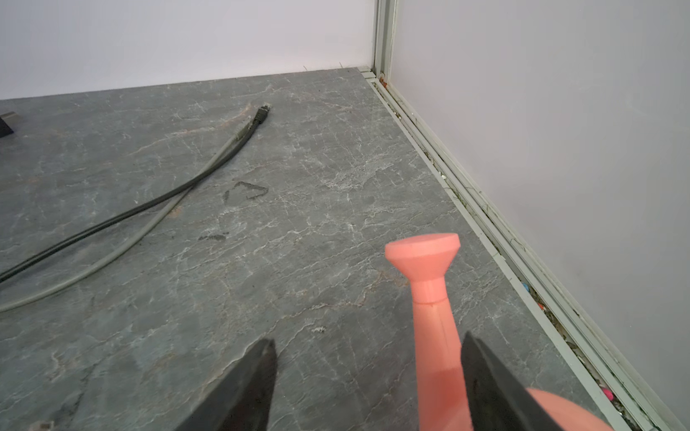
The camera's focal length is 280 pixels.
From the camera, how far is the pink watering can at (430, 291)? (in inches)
5.8 in

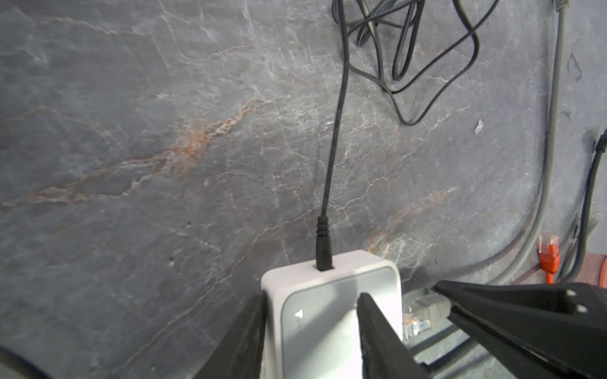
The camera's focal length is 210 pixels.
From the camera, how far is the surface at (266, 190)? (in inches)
4.2 in

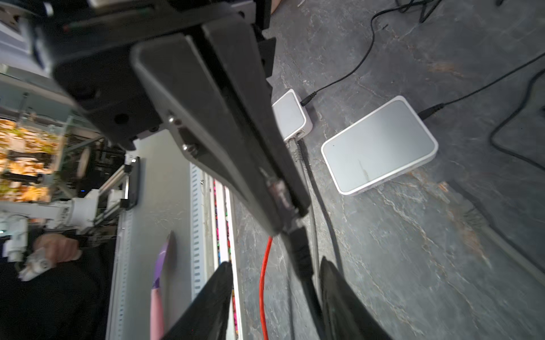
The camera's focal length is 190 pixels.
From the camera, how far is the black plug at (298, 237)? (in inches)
3.0 in

